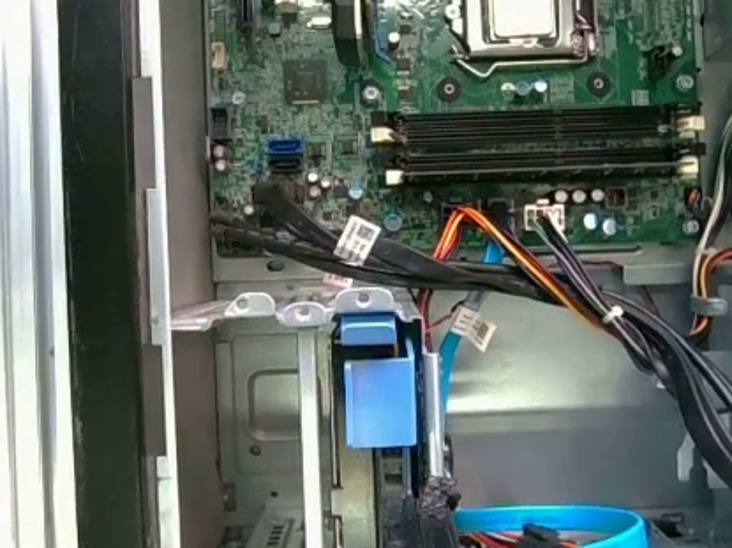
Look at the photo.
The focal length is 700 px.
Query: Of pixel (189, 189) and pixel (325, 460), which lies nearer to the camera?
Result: Going with pixel (325, 460).
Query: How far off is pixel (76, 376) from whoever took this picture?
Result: 0.193 metres, roughly.
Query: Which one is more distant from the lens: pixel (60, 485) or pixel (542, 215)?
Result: Pixel (60, 485) sits farther back.
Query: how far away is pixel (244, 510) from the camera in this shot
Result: Roughly 0.363 metres.
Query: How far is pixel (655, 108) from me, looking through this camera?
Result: The depth is 0.338 metres.
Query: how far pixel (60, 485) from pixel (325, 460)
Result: Around 0.221 metres, point to point.
